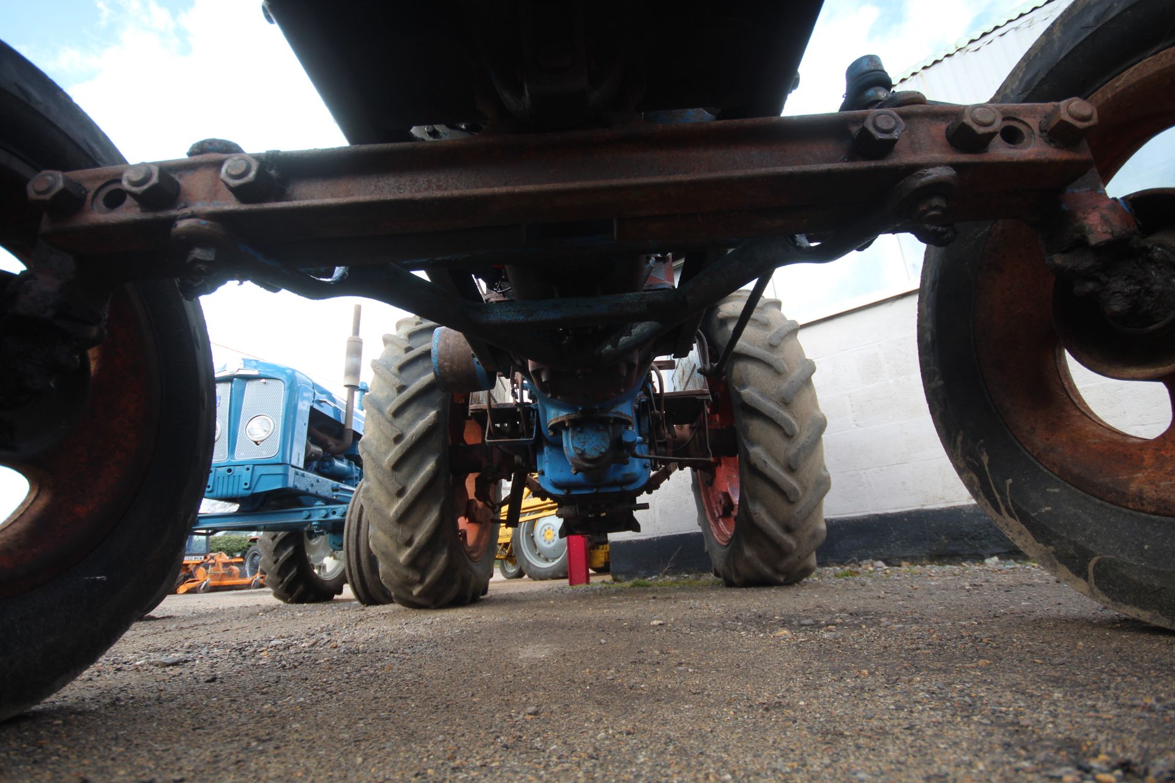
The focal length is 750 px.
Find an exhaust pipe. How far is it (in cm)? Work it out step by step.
Position in the image: (350, 383)
Opposite edges: (341, 453), (360, 304)
Size in pixels = √((360 - 341)² + (453 - 304)²) = 150 px
Real size ≈ 90.2 cm
Depth = focal length × real size / size in pixels = 750 × 90.2 / 150 = 451.0 cm
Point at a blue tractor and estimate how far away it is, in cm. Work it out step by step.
Position in the image: (287, 471)
Opposite edges: (279, 365), (296, 602)
Size in pixels = √((296 - 279)² + (602 - 365)²) = 238 px
Real size ≈ 145.6 cm
Depth = focal length × real size / size in pixels = 750 × 145.6 / 238 = 458.8 cm
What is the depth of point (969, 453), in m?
1.479
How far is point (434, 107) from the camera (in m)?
1.277
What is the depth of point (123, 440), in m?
1.354
